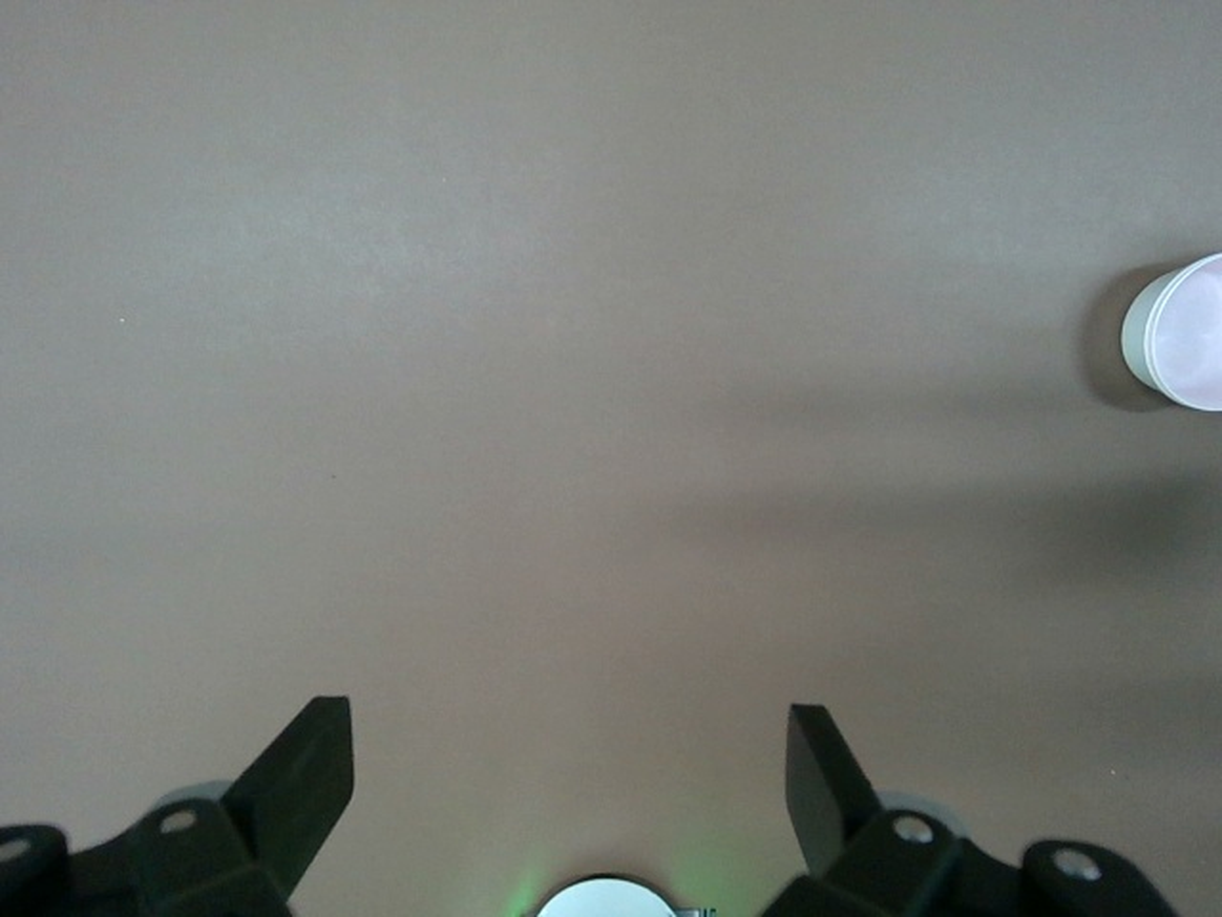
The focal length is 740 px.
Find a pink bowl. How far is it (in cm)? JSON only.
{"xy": [1194, 329], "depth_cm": 56.3}
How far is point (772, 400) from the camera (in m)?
0.61
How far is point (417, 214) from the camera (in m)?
0.58
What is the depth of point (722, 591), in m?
0.64
